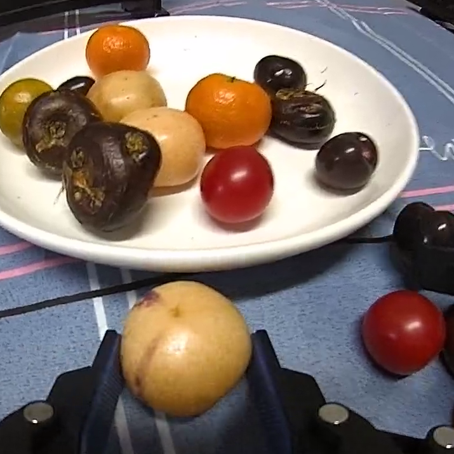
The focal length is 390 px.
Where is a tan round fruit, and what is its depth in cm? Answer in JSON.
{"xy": [184, 348], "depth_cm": 10.5}
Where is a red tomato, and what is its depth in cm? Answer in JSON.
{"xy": [403, 331], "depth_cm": 11.5}
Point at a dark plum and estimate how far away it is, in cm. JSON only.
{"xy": [426, 227], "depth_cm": 13.5}
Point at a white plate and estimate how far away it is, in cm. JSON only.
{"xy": [330, 70], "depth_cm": 24.7}
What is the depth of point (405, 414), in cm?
11.5
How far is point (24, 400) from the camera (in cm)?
12.1
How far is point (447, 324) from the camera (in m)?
0.125
